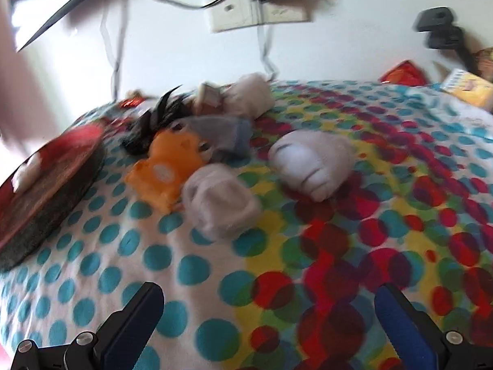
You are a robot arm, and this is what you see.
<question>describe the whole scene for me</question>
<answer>a table is covered with a white cloth printed with teal, red and yellow dots, and a cluster of small things sits on it, including pale soft rolls, an orange toy and a spiky black item. a reddish tray-like thing is on the left, and a few more items are at the back right. behind the table is a pale wall with an outlet and some cables, and two dark gripper fingers show at the bottom.</answer>
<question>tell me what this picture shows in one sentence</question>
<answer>a gripper's view of a table with a colourful dotted cloth, with pale rolled-up bundles, an orange toy and some other small items on it.</answer>
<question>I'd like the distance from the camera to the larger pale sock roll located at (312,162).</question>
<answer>0.159 m.</answer>
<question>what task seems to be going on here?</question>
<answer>it looks like the gripper is about to pick something up from the items on the table, though it isn't holding anything yet.</answer>
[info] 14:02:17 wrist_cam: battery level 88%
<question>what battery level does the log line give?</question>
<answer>the log gives a battery level of 88%.</answer>
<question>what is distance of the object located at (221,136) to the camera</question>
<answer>0.230 m.</answer>
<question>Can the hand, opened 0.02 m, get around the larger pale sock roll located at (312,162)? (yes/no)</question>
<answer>No.</answer>
